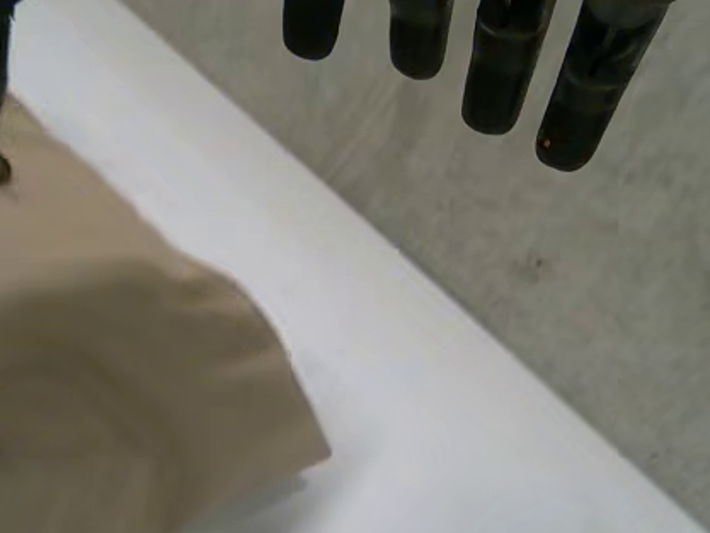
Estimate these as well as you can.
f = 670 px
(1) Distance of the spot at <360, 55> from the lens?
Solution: ~66.1cm
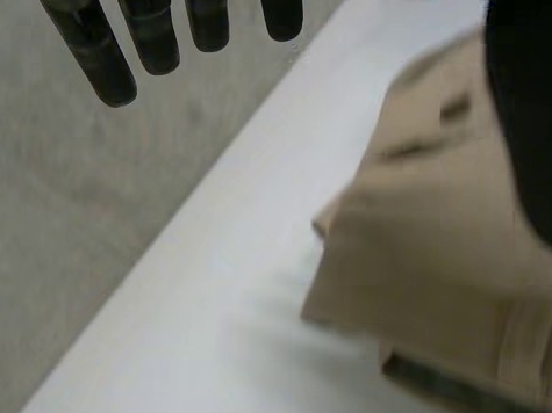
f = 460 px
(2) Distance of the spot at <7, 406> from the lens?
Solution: ~53.6cm
